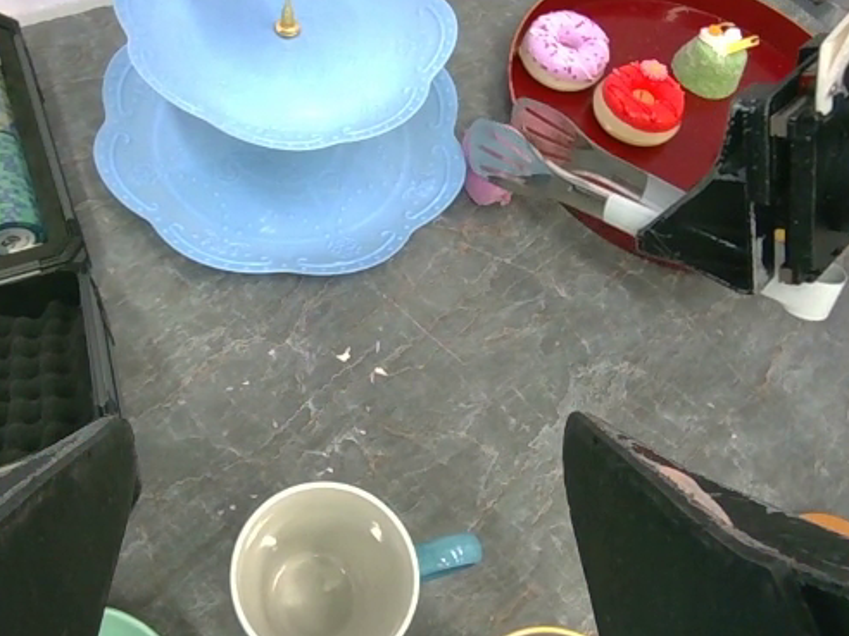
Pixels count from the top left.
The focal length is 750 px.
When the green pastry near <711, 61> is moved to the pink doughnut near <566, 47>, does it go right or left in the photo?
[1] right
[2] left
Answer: 2
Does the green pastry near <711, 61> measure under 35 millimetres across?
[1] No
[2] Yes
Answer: 1
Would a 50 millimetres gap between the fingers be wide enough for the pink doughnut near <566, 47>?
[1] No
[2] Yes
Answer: 1
